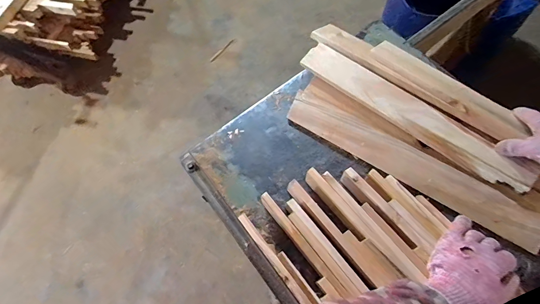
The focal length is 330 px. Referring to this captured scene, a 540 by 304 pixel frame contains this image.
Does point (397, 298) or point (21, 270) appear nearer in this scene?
point (397, 298)

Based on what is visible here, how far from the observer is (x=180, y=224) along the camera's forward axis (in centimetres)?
141.3

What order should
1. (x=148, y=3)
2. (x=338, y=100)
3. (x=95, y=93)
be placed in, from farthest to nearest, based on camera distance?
(x=148, y=3) → (x=95, y=93) → (x=338, y=100)

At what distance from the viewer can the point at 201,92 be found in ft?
5.634

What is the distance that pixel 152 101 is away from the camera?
169.3 centimetres

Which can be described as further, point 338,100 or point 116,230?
point 116,230

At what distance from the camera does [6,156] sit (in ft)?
5.410

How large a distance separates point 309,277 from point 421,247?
0.197 m

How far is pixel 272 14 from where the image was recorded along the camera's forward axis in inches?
66.25

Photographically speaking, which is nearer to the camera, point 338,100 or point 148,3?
point 338,100

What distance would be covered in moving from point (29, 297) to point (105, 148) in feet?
2.322

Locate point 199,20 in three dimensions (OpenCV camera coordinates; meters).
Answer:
(-0.442, -0.819, 2.013)

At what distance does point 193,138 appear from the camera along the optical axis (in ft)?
5.406

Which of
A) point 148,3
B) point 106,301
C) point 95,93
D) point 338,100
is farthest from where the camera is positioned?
point 148,3

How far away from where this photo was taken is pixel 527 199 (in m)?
0.584

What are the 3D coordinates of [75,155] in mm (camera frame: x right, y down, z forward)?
(-983, 17, 1627)

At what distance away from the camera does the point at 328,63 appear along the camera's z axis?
704 millimetres

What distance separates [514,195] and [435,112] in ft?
0.637

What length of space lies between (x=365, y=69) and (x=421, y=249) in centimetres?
36.6

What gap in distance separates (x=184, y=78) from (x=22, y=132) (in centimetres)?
89.0

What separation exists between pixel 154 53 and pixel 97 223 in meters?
0.964

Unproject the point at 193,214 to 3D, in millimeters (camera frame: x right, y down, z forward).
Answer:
(-329, 268, 1406)

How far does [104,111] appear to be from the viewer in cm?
169.4
